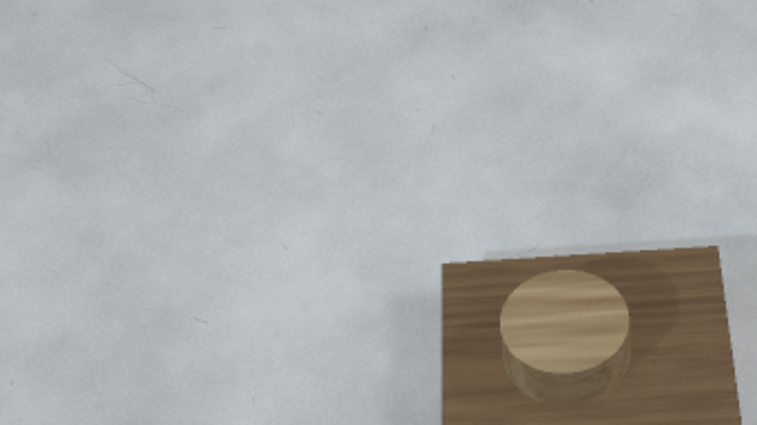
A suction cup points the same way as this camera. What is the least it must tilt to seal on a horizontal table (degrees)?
approx. 42 deg

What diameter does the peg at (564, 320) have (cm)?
approx. 4 centimetres

